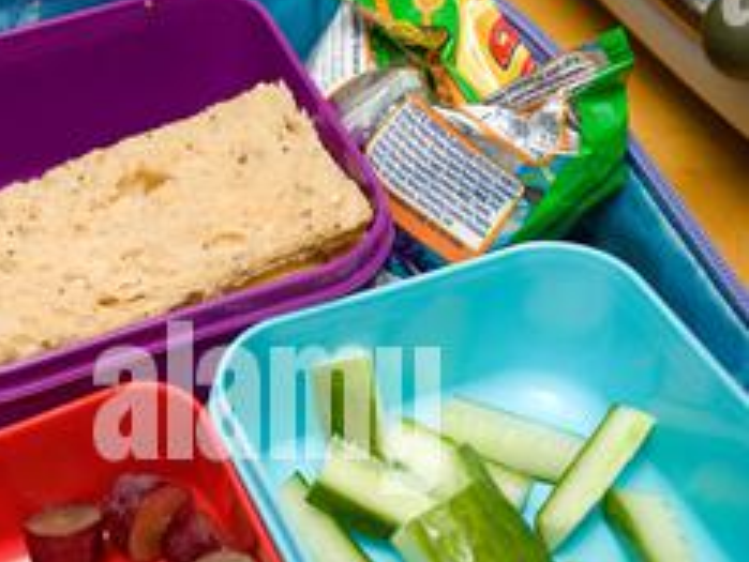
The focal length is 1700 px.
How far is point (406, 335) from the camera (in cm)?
41.5
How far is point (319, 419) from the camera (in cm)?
41.5
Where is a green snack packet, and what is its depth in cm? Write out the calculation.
Location: (509, 155)
Endpoints: (393, 210), (625, 101)
Size in the image = √((625 − 393)² + (210 − 101)²) = 256 px
True size ≈ 6.5 cm
Depth = focal length × true size / size in the image = 1700 × 6.5 / 256 = 43.2 cm
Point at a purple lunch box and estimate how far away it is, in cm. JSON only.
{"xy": [43, 130], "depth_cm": 47.5}
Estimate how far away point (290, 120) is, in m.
0.45
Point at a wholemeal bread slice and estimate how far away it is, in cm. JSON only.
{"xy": [136, 229], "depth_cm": 43.6}
